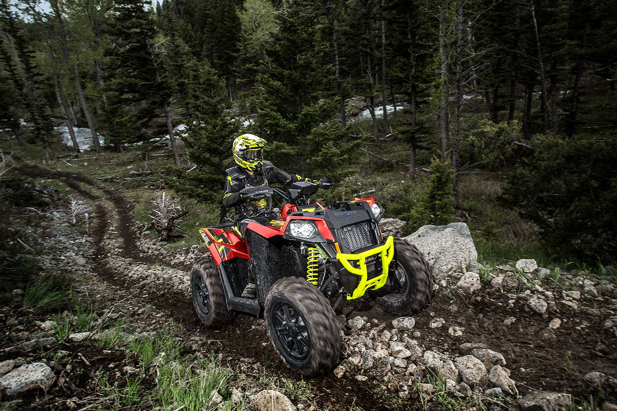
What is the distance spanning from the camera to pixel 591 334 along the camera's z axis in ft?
10.8

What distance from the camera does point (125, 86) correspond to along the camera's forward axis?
20.6 meters

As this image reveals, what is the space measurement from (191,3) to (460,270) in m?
75.3

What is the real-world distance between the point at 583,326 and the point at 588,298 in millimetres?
552

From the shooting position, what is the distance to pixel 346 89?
2495 centimetres

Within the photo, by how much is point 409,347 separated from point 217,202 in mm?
9713

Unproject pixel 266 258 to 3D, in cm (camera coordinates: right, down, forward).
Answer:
(-55, 70, 425)

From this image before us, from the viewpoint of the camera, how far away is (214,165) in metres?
12.2

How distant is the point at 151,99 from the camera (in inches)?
836

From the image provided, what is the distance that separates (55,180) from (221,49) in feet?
98.4

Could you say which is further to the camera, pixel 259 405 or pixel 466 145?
pixel 466 145

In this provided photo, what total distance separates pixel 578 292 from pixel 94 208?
18751 millimetres

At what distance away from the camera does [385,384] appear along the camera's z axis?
10.7ft

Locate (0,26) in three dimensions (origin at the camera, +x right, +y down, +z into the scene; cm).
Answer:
(-2416, -1409, 2548)

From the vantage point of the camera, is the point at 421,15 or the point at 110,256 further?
the point at 421,15

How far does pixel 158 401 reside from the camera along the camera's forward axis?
296 centimetres

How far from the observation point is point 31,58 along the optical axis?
31844 millimetres

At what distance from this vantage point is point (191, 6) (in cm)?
6238

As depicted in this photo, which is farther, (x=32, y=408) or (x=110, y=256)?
(x=110, y=256)

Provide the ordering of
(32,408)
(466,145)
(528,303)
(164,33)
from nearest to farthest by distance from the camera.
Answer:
(32,408)
(528,303)
(466,145)
(164,33)

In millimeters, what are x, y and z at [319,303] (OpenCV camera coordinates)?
(110, 985, 3273)

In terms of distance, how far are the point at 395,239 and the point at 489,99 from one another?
105 feet

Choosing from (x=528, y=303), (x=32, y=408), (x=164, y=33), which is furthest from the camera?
(x=164, y=33)
